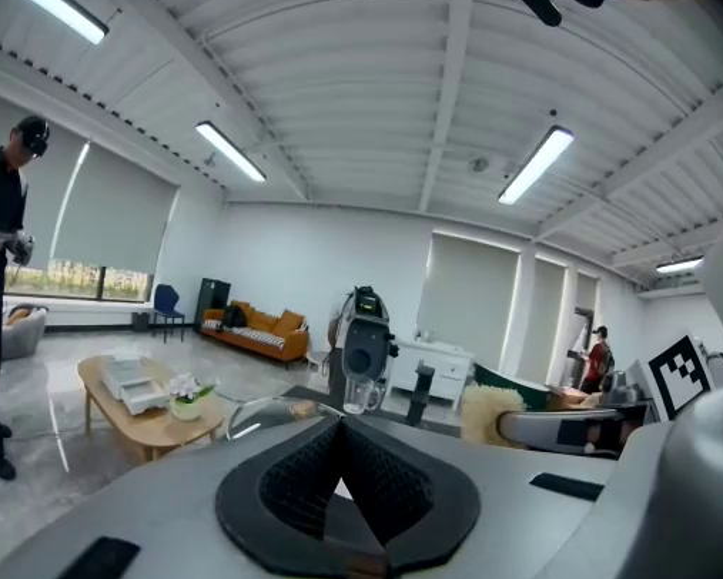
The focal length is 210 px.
<question>What distance separates the spot at x=502, y=264 from the camera? Tell me briefly.</question>
<answer>Its depth is about 3.29 m.</answer>
<question>Camera-to-spot at x=183, y=335 range? Tell me briefly.</question>
<answer>2.69 m, roughly.</answer>
<question>For this image, is the spot at x=196, y=144 less than 1.8 m away from the camera? (Y/N)</question>
<answer>N</answer>
<question>Say whether the spot at x=278, y=193 sits closer to the lens than the lid near x=260, y=412 does. (Y/N)</question>
<answer>N</answer>
<question>If I'm looking through this camera, how far away is the spot at x=226, y=384? Tell me briefly.</question>
<answer>Approximately 1.84 m.</answer>
